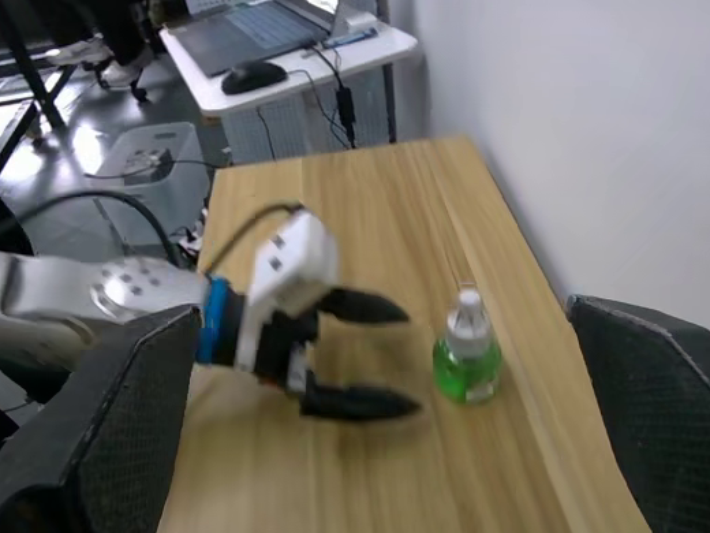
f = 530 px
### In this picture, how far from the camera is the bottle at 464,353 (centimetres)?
Roughly 32.7 cm.

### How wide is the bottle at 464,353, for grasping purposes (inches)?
roughly 1.6 in

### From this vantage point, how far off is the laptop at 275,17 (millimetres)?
It's roughly 1107 mm from the lens.

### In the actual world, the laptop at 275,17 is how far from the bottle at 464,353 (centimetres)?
Best guess: 99.5 cm.

